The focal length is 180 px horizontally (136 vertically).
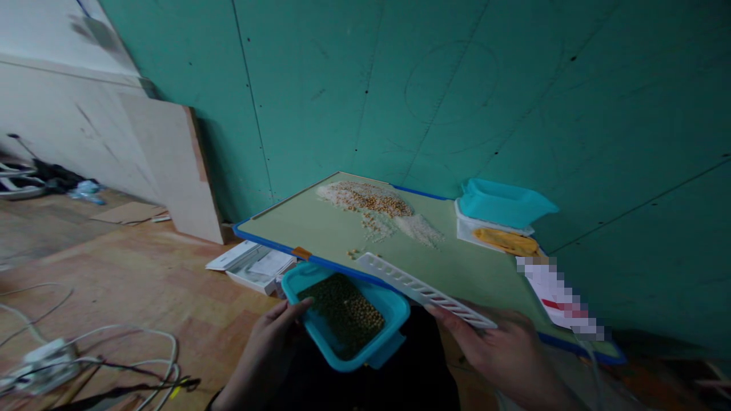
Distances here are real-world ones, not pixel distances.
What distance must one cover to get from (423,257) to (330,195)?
1.018ft

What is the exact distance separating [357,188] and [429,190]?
0.839 feet

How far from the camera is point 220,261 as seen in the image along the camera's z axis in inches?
38.62

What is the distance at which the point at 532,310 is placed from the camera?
0.282 m

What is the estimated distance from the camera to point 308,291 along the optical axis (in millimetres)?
368

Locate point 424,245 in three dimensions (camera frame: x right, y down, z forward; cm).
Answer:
(12.3, 11.9, 38.2)

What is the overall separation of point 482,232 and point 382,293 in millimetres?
309

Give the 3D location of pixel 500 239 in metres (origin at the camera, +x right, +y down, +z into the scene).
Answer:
(0.325, 0.113, 0.433)

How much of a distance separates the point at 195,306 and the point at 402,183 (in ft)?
3.955

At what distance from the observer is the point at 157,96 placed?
699mm

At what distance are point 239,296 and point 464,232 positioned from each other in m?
1.152

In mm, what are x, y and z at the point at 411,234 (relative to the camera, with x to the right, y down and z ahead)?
(103, 93, 406)

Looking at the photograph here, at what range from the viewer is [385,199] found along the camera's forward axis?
1.665 ft

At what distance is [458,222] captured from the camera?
0.479 meters

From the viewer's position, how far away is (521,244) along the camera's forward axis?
434mm

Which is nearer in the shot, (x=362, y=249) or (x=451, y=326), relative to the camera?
(x=451, y=326)

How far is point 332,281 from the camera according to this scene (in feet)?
1.302

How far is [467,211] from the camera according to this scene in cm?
51.7

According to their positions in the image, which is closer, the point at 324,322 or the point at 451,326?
the point at 451,326

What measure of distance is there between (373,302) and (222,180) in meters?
1.140
